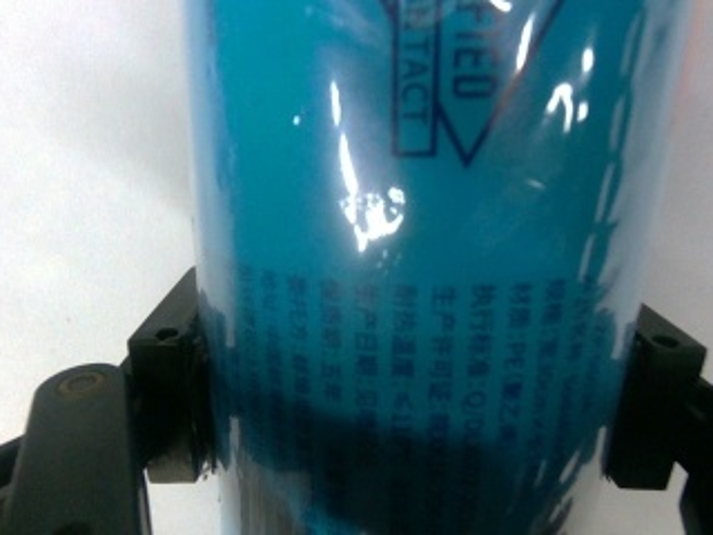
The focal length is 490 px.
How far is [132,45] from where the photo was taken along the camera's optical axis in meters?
0.100

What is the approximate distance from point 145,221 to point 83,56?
37 mm

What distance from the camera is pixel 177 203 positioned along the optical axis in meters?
0.109

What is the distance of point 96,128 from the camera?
10.5 cm

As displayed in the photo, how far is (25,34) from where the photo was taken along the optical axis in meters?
0.100

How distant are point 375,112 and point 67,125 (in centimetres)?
9.0

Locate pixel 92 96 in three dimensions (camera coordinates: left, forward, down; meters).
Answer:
(0.058, 0.103, -0.037)

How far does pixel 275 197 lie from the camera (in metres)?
0.051

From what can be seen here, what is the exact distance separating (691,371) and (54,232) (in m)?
0.129

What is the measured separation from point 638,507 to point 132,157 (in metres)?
0.139

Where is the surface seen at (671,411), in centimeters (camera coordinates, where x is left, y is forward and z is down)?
(-4.6, 7.3, 2.1)

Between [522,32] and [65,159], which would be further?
[65,159]

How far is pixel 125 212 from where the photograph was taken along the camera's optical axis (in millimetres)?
110

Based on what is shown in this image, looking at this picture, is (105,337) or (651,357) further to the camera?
(105,337)

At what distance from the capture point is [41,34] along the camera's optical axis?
100 millimetres

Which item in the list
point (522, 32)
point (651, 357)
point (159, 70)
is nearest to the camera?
point (522, 32)

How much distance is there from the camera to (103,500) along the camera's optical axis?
0.151 ft

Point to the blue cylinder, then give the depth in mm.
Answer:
(426, 224), 48 mm
